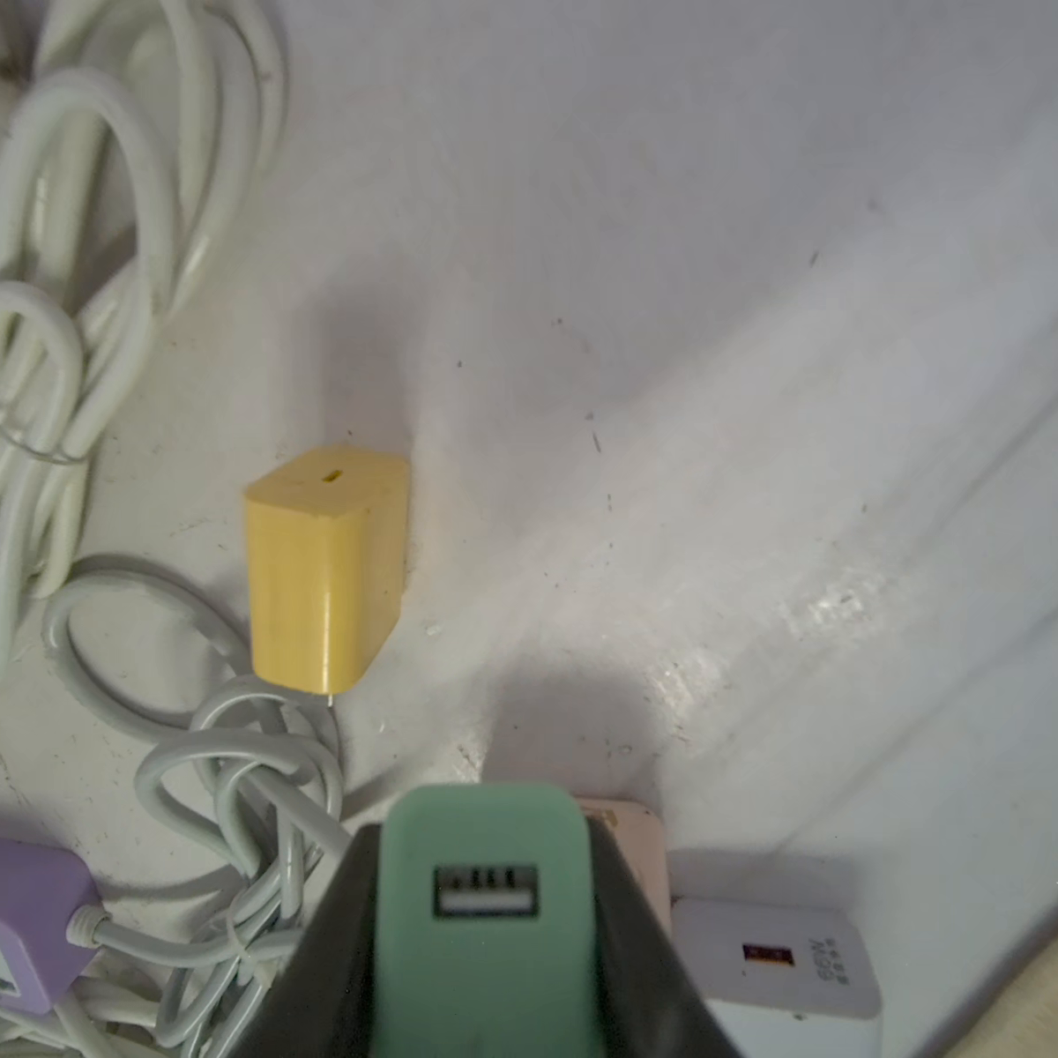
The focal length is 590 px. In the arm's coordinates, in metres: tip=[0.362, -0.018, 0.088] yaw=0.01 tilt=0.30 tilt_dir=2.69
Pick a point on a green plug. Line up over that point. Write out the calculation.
Green plug: pixel (488, 971)
Going straight down, the gripper lands at: (553, 630)
Gap right in the image ≈ 0.007 m (as if seen from straight overhead; perspective puts the point's pixel left of the landing spot)
Gap up in the image ≈ 0.009 m (as if seen from straight overhead; perspective puts the point's pixel below the landing spot)
Image right, in the arm's axes = (cos(yaw), sin(yaw)) = (cos(0.01), sin(0.01)) = (1.000, 0.010)
Image up, in the arm's axes = (-sin(yaw), cos(yaw)) = (-0.010, 1.000)
Move = gap right × image right + gap up × image up = 0.007 × (1.000, 0.010) + 0.009 × (-0.010, 1.000) = (0.007, 0.009) m
Goal = tip + move = (0.362, -0.018) + (0.007, 0.009) = (0.369, -0.009) m
Distance to move = √(0.007² + 0.009²) = 0.011 m
Already lined up (within 0.02 m)? 0.011 < 0.02, so yes
